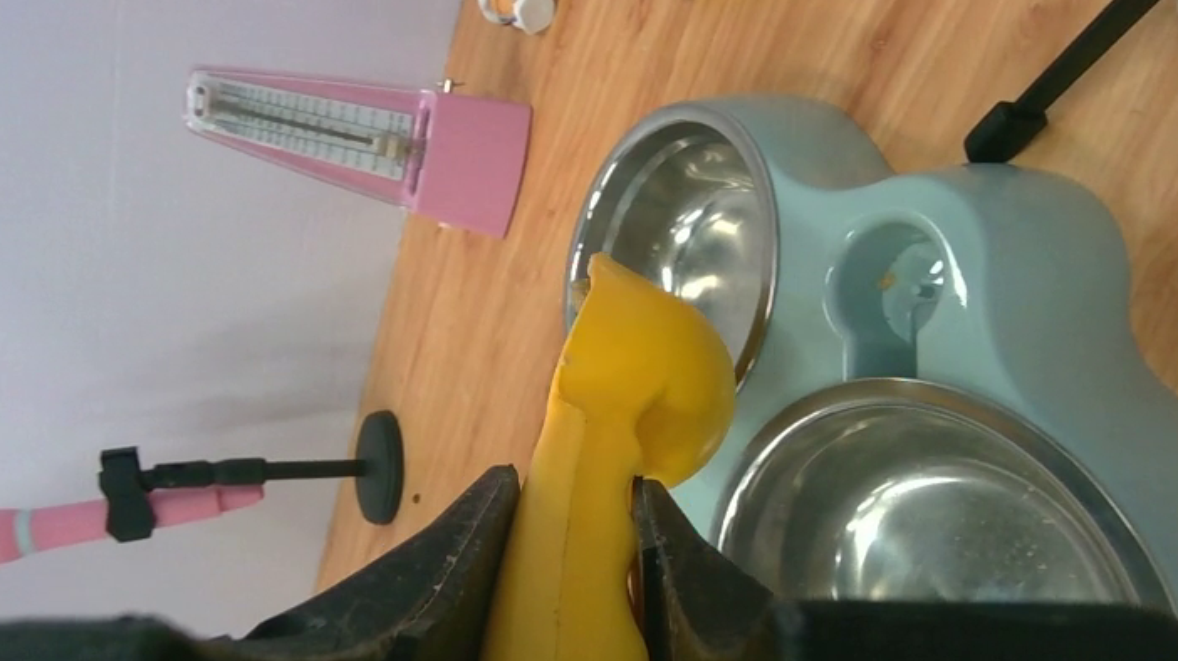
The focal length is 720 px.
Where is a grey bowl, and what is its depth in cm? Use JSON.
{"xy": [905, 497], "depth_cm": 21.6}
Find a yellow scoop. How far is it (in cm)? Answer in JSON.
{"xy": [643, 381], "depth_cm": 16.5}
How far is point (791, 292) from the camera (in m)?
0.22
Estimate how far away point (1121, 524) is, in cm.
15.6
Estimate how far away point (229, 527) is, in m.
0.85
